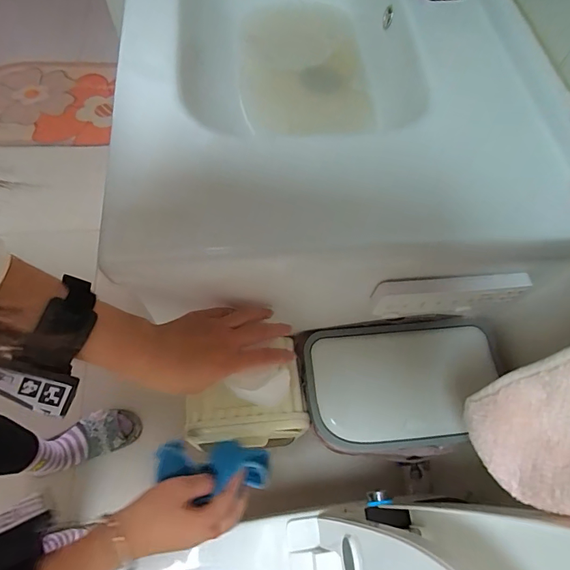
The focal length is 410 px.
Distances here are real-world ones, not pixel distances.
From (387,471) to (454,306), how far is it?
0.574 meters

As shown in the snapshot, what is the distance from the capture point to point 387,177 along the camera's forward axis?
517 mm

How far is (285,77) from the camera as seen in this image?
635 mm

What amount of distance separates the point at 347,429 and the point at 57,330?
0.358 meters

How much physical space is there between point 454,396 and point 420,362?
2.34 inches

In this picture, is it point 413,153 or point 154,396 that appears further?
point 154,396

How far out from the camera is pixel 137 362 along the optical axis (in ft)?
1.124

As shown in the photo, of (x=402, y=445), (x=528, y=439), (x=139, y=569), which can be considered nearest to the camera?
(x=528, y=439)

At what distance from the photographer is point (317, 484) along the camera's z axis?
37.43 inches

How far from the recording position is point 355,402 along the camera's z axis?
0.533 m

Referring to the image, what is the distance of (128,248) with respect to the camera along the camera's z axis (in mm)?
356

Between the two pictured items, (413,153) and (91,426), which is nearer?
(413,153)

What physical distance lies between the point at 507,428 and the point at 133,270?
1.087 ft

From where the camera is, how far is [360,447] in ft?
1.667

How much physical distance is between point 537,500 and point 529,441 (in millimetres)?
53

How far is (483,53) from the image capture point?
1.656ft

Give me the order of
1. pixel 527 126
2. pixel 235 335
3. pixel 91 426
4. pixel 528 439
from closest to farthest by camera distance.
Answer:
pixel 528 439, pixel 235 335, pixel 527 126, pixel 91 426

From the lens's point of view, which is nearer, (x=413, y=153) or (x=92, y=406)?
(x=413, y=153)

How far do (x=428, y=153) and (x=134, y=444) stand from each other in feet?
3.162

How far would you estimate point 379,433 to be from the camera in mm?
513

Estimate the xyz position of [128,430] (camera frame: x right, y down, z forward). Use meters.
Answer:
(-0.383, 0.356, 0.998)

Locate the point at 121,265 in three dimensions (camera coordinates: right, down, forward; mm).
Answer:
(-143, -17, 359)

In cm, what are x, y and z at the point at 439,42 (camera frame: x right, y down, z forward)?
(20.1, -31.5, 53.0)
